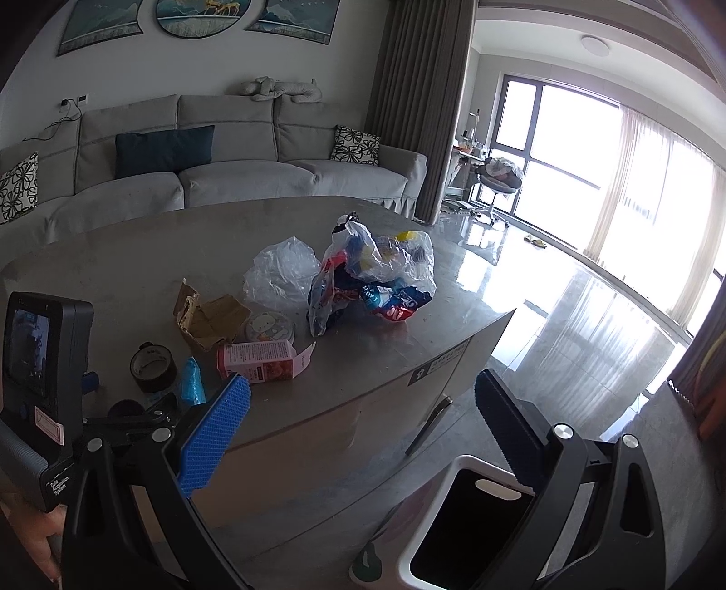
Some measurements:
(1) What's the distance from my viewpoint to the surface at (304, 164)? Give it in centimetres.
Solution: 157.6 cm
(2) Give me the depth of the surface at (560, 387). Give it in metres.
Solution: 0.864 m
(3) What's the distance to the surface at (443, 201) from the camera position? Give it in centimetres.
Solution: 311.6 cm
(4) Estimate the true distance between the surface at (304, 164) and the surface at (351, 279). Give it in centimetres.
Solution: 155.3 cm
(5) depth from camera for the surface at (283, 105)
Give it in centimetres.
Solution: 163.3 cm
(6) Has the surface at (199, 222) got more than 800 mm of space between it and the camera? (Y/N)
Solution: N
